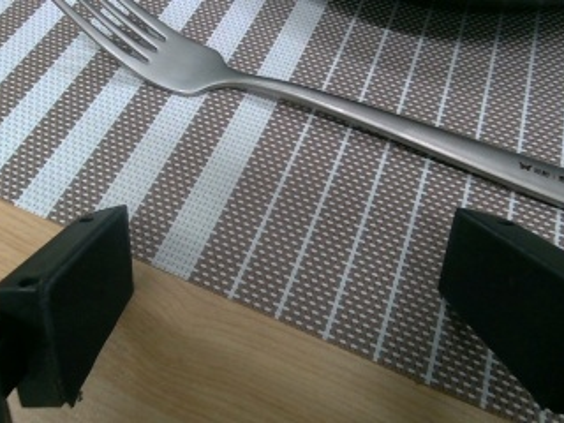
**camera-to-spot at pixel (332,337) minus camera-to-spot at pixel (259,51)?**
about -4.0 centimetres

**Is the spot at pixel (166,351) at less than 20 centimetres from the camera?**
yes

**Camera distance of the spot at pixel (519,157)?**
about 11.9 centimetres

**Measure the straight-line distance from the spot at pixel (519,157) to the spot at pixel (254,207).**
about 7.9 centimetres

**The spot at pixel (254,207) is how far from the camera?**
about 11.0 centimetres

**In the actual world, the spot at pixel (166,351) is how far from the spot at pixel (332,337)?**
about 4.1 centimetres

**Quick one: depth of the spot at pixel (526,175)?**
about 11.7 centimetres

